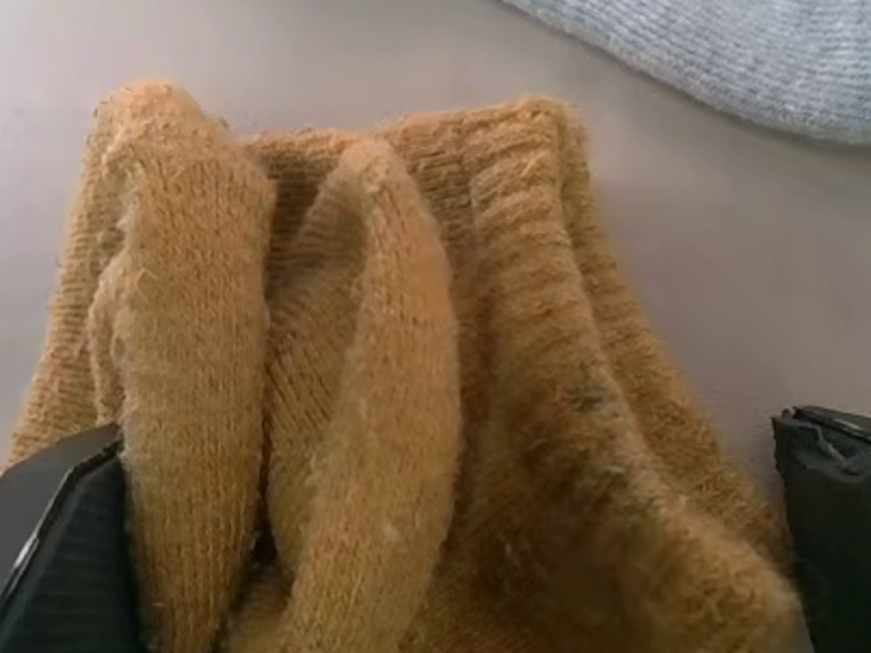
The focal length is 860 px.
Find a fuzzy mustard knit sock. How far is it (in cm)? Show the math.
Position in the image: (467, 600)
Endpoints: (127, 472), (760, 497)
Span in the image = sqrt((760 - 127)^2 + (497 - 472)^2) = 633 px
Real span ≈ 6.8 cm
Distance from the camera = focal length * real span / span in the image = 860 * 6.8 / 633 = 9.2 cm
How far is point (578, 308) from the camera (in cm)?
9.4
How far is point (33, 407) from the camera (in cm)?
10.7
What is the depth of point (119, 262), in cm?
8.6
